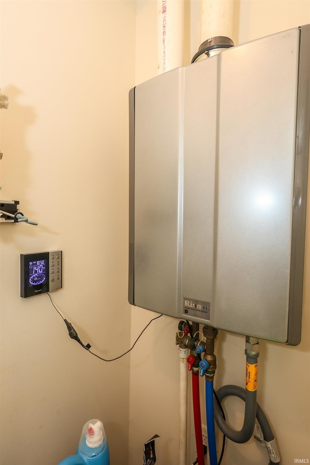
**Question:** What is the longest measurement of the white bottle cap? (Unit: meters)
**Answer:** The actual length of the white bottle cap is close to 0.073 m.

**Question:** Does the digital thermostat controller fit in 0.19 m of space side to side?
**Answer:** yes

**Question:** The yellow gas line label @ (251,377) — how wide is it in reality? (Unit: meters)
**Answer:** The yellow gas line label @ (251,377) is roughly 0.027 m across.

